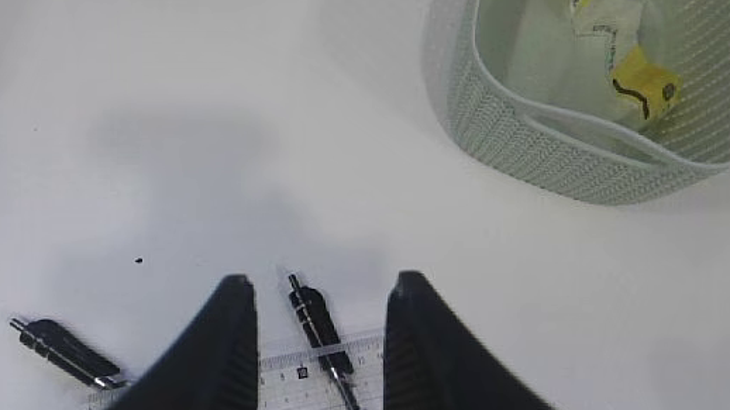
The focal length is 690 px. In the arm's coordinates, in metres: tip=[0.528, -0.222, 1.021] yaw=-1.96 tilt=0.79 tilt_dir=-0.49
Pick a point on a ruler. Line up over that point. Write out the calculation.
Ruler: pixel (296, 388)
Spot straight below the gripper: (262, 370)
Error right in the picture ≈ 0.017 m
Error up in the picture ≈ -0.009 m
Picture right, in the arm's axes = (cos(yaw), sin(yaw)) = (cos(-1.96), sin(-1.96)) = (-0.379, -0.925)
Picture up, in the arm's axes = (-sin(yaw), cos(yaw)) = (0.925, -0.379)
Move = error right * picture right + error up * picture up = 0.017 * (-0.379, -0.925) + (-0.009) * (0.925, -0.379) = (-0.015, -0.012) m
Goal = tip + move = (0.528, -0.222) + (-0.015, -0.012) = (0.513, -0.234) m
Length of the move = sqrt((-0.015)^2 + (-0.012)^2) = 0.019 m
Lined up before the move (within 0.02 m)? 0.019 < 0.02, so yes
